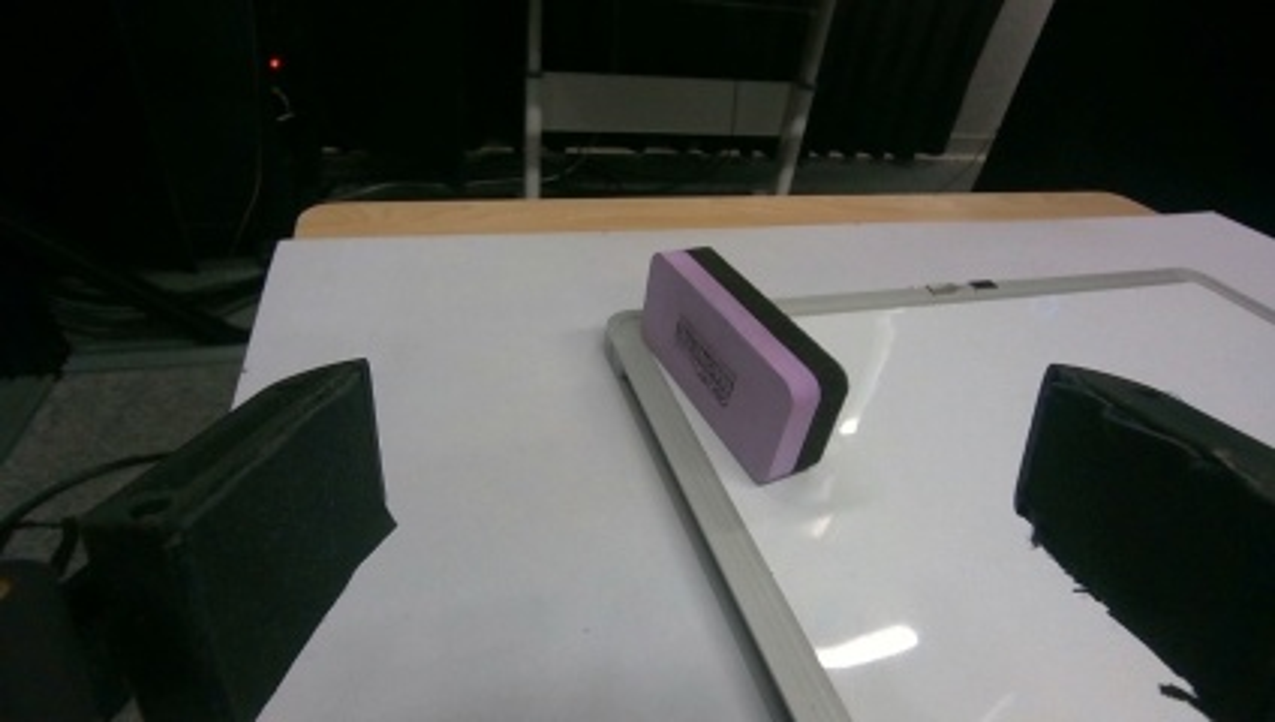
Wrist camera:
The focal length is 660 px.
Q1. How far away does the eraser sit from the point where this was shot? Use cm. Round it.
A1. Looks like 24 cm.

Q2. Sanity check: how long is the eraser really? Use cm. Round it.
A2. I make the eraser about 11 cm.

